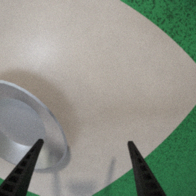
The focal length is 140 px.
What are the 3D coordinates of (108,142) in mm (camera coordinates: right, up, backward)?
(13, -58, -169)

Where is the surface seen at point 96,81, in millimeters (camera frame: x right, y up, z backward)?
(-1, 16, -131)

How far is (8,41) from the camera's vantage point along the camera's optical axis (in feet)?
0.35

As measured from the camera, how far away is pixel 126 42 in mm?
114

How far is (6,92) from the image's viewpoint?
12.4 cm

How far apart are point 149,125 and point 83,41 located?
0.406 ft

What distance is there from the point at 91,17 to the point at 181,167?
0.30 meters

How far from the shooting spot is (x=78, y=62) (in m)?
0.12

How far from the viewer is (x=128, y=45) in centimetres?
11.5

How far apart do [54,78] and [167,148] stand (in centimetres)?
18.8

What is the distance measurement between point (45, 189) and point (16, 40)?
0.31 metres

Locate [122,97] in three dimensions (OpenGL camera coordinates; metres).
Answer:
(0.025, 0.001, -0.139)

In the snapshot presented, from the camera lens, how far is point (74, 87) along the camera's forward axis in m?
0.13

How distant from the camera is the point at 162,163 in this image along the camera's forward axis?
0.20 metres

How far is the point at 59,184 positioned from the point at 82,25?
28.0 centimetres

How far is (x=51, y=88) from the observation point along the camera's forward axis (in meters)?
0.13

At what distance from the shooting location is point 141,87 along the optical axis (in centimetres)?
13.4
